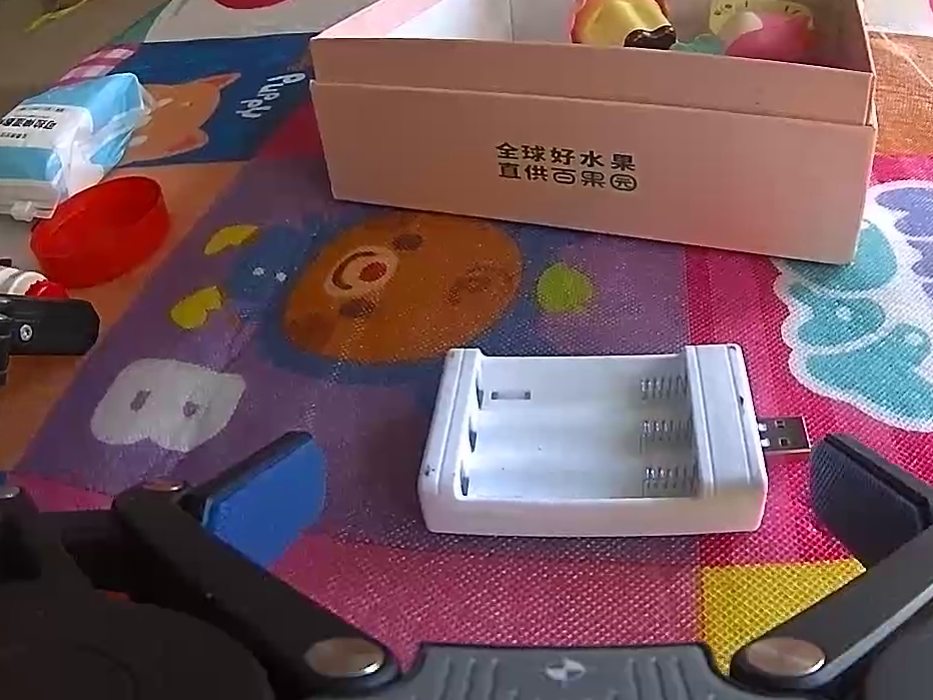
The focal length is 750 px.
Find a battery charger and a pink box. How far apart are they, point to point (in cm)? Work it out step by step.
Battery charger: at (592, 440), depth ≈ 16.7 cm
Pink box: at (597, 164), depth ≈ 24.1 cm
Offset in the image plane ≈ 7.2 cm
Depth offset = 24.1 − 16.7 = 7.4 cm
Distance = √(offset in the image plane² + depth offset²) = √(7.2² + 7.4²) = 10.3 cm
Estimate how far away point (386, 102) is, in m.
0.25
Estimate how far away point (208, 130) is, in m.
0.36
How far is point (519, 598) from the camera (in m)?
0.15
